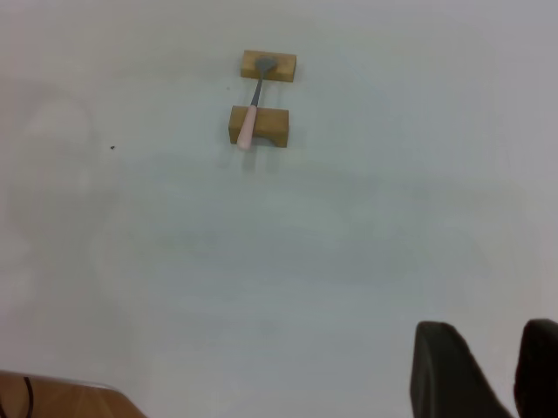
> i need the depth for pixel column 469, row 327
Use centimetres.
42.9
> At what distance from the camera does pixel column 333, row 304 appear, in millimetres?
437
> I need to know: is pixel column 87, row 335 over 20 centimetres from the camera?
yes
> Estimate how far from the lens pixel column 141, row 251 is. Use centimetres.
45.7
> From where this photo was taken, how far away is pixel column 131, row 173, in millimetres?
492
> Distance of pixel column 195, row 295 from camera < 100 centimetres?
yes
